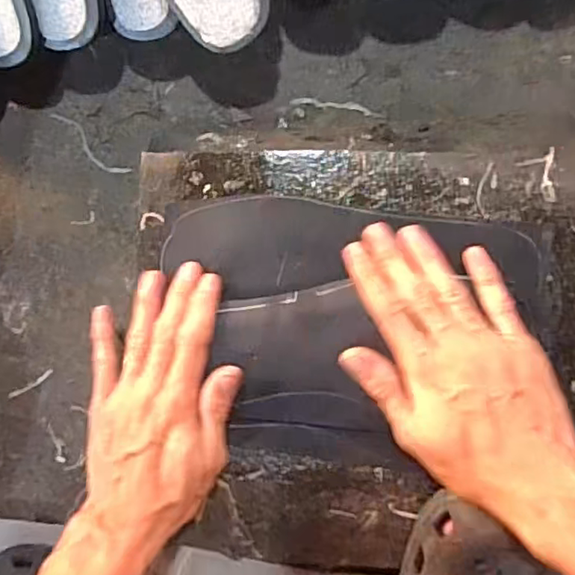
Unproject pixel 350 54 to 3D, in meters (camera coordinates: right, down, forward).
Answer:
(0.052, -0.196, 0.480)

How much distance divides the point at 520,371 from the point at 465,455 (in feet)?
0.209

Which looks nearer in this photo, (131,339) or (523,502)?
(523,502)

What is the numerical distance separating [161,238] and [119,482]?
0.589 ft

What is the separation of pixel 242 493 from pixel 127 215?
242 millimetres

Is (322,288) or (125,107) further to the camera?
(125,107)

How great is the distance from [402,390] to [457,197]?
142mm

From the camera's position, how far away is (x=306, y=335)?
1.442ft

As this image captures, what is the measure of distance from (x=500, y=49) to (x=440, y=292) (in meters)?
0.217

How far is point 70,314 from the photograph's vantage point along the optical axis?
50.6 centimetres

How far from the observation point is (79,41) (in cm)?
41.7

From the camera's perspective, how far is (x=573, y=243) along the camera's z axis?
445mm

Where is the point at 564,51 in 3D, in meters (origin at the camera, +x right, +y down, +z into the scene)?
(0.219, -0.191, 0.482)

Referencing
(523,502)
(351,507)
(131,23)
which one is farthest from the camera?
(351,507)

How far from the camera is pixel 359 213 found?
0.437 metres

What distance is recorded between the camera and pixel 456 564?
427 millimetres

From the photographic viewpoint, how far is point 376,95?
484 mm

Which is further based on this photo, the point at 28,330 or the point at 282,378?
the point at 28,330

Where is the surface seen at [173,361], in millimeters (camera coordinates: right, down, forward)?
(-84, 51, 425)

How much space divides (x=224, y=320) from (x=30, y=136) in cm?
24.9

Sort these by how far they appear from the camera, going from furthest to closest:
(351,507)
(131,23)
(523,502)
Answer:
(351,507) → (131,23) → (523,502)

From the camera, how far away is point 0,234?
0.500 meters

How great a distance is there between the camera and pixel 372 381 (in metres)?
0.418
